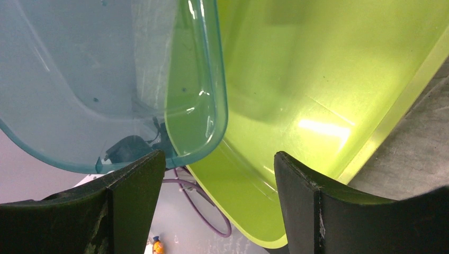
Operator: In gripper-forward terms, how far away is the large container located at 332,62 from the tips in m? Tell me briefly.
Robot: Something like 0.131 m.
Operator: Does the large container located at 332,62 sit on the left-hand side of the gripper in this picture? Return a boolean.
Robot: false
